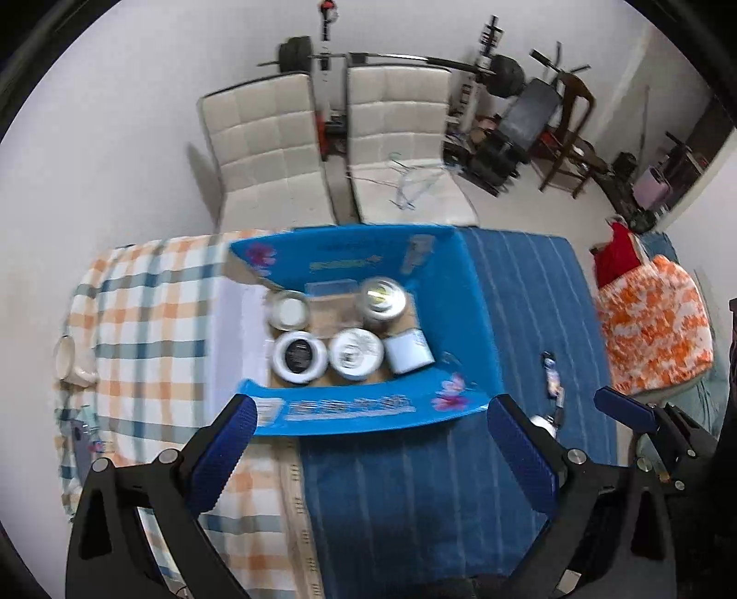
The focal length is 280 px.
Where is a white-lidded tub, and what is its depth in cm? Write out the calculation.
Location: (356, 355)
Edges: (332, 340), (378, 368)
Apparent size = √((378 − 332)² + (368 − 340)²) = 54 px
Physical size ≈ 7.3 cm
Depth = focal length × physical size ÷ apparent size = 280 × 7.3 ÷ 54 = 37.9 cm
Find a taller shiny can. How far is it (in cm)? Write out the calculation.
Location: (382, 296)
Edges: (359, 312), (402, 287)
Apparent size = √((402 − 359)² + (312 − 287)²) = 50 px
Physical size ≈ 7.0 cm
Depth = focal length × physical size ÷ apparent size = 280 × 7.0 ÷ 50 = 39.2 cm
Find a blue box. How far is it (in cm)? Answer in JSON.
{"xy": [465, 317], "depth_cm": 35.0}
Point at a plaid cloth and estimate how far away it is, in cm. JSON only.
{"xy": [151, 317], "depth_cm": 41.0}
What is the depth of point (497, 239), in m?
0.511
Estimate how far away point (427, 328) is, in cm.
41.6
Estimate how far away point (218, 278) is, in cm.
33.1
